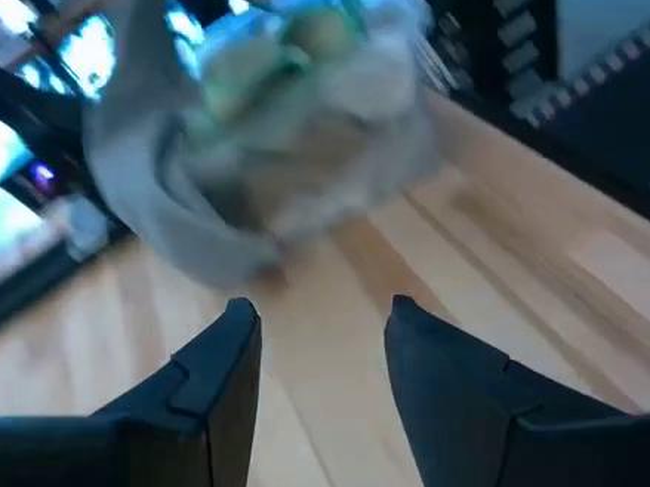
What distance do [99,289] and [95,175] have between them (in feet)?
0.70

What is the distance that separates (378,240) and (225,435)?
0.36m

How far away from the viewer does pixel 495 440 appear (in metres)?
0.06

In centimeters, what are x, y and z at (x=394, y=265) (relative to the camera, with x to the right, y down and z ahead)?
(5.5, 1.8, 39.8)

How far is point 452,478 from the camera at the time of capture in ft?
0.25

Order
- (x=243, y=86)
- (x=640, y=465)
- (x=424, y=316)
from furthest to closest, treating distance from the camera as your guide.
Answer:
(x=243, y=86), (x=424, y=316), (x=640, y=465)

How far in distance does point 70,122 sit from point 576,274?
0.47 m

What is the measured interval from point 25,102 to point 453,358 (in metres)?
0.52

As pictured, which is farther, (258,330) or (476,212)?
(476,212)

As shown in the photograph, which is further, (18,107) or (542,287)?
(18,107)

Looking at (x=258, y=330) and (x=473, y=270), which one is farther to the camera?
(x=473, y=270)

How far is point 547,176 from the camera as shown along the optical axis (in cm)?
39.5

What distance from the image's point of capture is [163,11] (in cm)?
36.4

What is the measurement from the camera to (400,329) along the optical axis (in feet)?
0.31

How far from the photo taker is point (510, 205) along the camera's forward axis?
391 mm

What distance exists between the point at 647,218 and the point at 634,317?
77 millimetres

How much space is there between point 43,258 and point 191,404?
651mm

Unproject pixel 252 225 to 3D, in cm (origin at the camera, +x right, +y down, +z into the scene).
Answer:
(-7.1, -1.7, 45.6)

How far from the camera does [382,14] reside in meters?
0.39

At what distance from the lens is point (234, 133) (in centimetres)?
40.3

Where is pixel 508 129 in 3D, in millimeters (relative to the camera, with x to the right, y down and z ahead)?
(161, -101, 440)

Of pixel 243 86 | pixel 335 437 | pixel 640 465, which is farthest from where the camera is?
pixel 243 86

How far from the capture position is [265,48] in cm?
38.8
